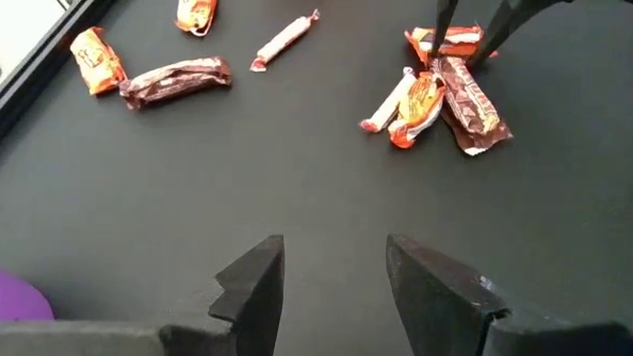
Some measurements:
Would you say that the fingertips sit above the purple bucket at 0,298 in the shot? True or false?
True.
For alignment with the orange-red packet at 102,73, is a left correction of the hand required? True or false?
True.
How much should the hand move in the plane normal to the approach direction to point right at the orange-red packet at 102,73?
Left 19.7 cm / up 5.3 cm.
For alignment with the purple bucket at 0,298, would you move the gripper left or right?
Left.
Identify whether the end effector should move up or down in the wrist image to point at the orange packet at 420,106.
Up.
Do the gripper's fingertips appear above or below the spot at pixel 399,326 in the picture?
Above.
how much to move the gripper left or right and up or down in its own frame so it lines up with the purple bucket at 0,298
Left 17.7 cm / down 6.3 cm.
